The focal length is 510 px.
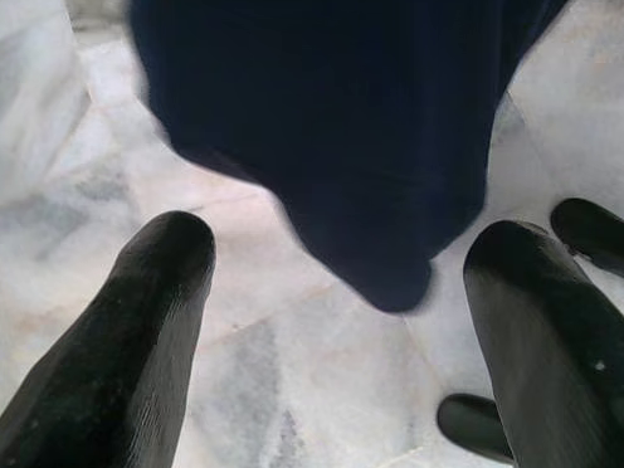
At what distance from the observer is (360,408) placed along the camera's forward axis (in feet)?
2.143

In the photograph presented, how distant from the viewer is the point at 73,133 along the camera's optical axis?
826 millimetres

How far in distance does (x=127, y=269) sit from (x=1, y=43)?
3.355ft

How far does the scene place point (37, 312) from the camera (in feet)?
2.544

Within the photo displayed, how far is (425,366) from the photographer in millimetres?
649

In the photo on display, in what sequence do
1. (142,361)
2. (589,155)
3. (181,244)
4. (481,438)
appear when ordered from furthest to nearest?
1. (589,155)
2. (481,438)
3. (181,244)
4. (142,361)

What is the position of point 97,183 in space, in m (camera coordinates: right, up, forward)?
(-0.341, 0.081, 0.801)

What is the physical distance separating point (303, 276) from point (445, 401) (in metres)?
0.242

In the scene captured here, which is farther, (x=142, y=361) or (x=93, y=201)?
(x=93, y=201)

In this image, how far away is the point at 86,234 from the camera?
78.6 centimetres

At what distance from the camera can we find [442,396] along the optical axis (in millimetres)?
638

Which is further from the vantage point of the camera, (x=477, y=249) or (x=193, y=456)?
(x=193, y=456)

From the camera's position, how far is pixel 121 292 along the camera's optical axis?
0.071 metres

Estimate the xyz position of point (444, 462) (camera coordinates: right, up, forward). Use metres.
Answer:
(0.162, -0.278, 0.621)

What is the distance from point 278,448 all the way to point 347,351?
15.4 centimetres

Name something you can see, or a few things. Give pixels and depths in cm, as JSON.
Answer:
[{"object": "marble floor", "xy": [278, 389], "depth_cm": 67.9}]

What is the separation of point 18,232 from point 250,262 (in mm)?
401

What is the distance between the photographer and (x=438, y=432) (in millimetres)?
629
